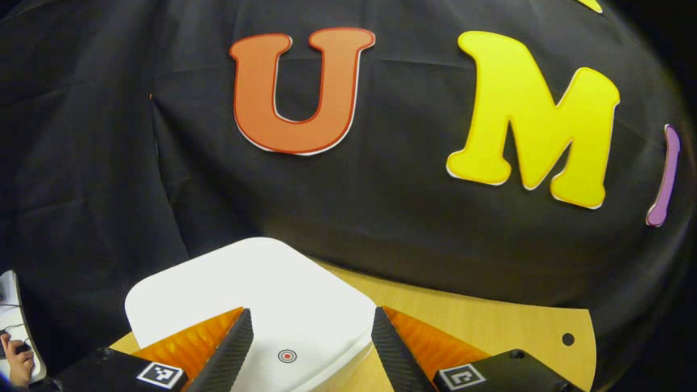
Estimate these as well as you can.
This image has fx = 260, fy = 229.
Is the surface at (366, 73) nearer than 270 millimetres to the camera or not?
No.

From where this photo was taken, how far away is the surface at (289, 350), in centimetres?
17.3 centimetres.

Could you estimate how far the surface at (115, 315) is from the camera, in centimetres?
54.2 centimetres.

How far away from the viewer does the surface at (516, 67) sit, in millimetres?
298 millimetres.

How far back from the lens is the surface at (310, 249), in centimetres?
61.8 centimetres.

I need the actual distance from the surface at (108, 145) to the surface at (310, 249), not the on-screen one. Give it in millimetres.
647 millimetres.

